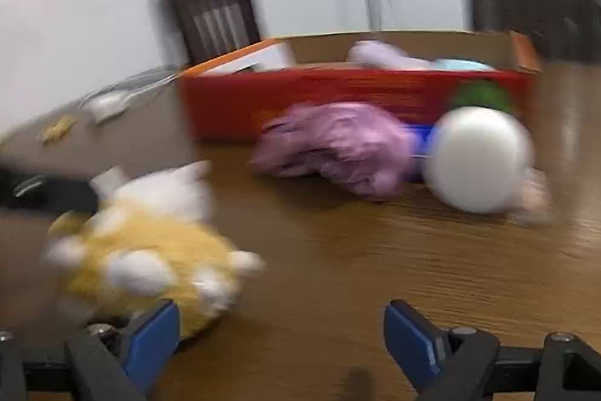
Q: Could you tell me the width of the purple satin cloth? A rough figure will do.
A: The width across the purple satin cloth works out to 0.06 metres.
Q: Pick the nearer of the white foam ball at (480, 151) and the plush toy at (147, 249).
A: The white foam ball at (480, 151) and the plush toy at (147, 249) differ in depth, and the closer of them is the plush toy.
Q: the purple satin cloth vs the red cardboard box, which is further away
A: In terms of distance to the camera, between the purple satin cloth and the red cardboard box the larger belongs to the red cardboard box.
